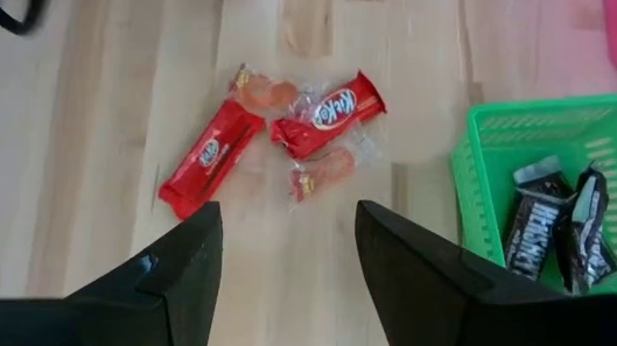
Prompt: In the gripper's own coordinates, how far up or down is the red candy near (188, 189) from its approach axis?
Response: Down by 5.6 cm.

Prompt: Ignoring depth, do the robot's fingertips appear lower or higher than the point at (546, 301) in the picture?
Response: Higher.

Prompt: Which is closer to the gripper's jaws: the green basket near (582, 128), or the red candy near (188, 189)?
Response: The red candy.

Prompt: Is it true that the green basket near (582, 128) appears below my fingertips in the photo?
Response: No.

